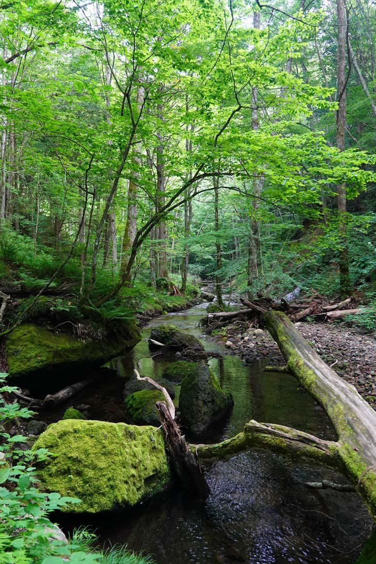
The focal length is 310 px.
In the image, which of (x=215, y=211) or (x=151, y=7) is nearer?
(x=151, y=7)

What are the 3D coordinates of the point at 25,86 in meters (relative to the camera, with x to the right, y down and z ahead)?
(-5.04, -6.05, 9.74)

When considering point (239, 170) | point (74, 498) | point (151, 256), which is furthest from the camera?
point (151, 256)

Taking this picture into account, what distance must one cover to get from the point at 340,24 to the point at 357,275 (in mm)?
10252

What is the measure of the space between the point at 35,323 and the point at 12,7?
625cm

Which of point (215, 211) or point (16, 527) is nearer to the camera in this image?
point (16, 527)

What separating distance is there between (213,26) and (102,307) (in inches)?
252

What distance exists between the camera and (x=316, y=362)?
5.71 metres

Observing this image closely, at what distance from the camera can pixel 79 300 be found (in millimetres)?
7495

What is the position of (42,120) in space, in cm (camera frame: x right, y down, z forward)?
(-283, -313, 609)

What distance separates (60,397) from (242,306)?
1033 centimetres

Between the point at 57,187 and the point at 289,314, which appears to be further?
the point at 289,314

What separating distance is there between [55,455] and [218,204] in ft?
44.7

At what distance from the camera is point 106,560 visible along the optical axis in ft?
9.17

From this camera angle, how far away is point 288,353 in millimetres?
6523

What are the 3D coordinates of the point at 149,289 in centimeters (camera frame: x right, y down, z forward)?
(-139, 26, 1128)

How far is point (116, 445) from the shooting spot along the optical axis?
3.80 meters

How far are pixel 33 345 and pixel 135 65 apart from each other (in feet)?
19.2

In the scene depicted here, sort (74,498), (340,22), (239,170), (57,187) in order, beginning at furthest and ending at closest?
(340,22) > (57,187) > (239,170) > (74,498)

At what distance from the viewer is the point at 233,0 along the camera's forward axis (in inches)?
228

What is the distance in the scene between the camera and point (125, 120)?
666 cm

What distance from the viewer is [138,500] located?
3725mm

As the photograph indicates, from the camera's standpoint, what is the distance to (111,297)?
817 centimetres
